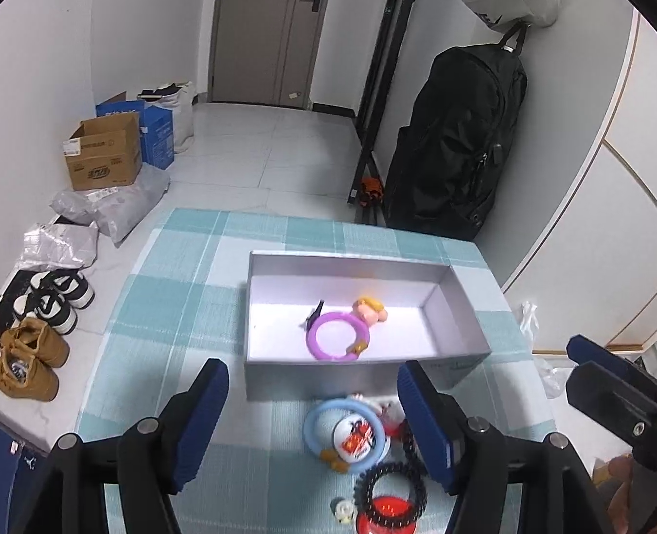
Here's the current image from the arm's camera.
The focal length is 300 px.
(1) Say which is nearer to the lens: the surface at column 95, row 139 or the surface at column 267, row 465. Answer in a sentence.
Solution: In this photo, of the surface at column 95, row 139 and the surface at column 267, row 465, the one closer to the camera is the surface at column 267, row 465.
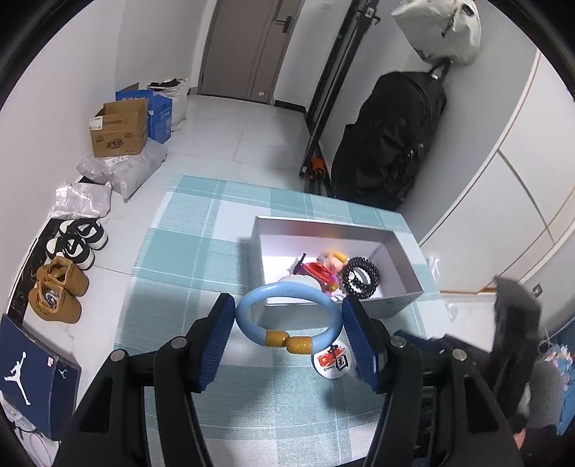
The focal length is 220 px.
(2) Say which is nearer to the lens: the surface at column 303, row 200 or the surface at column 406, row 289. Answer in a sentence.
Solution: In this photo, of the surface at column 303, row 200 and the surface at column 406, row 289, the one closer to the camera is the surface at column 406, row 289.
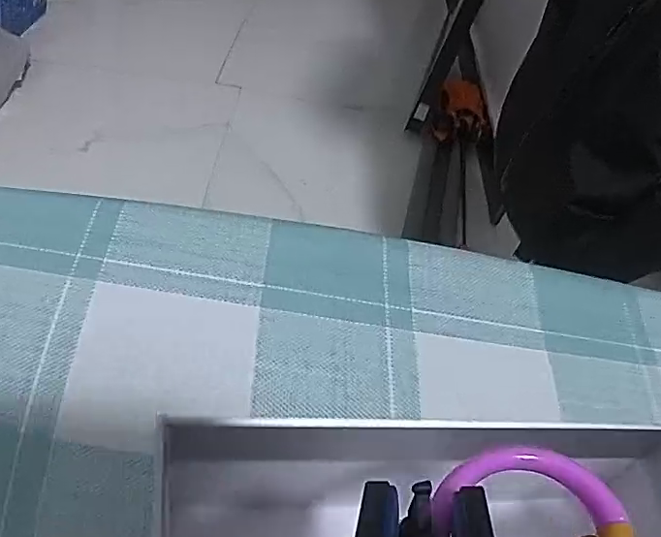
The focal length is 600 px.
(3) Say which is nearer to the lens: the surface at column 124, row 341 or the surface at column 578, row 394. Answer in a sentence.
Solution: In this photo, of the surface at column 124, row 341 and the surface at column 578, row 394, the one closer to the camera is the surface at column 124, row 341.
